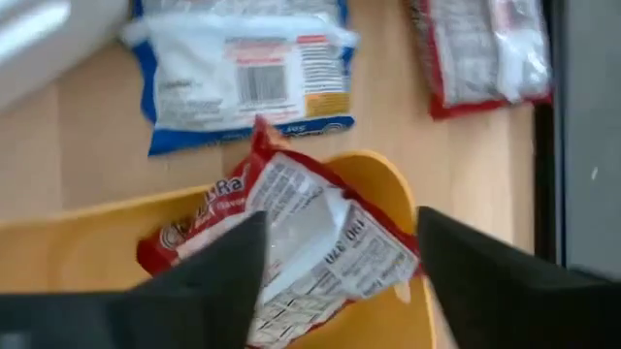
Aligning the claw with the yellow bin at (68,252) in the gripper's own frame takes 15 cm to the left and 5 cm down.
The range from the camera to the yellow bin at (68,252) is 18 cm.
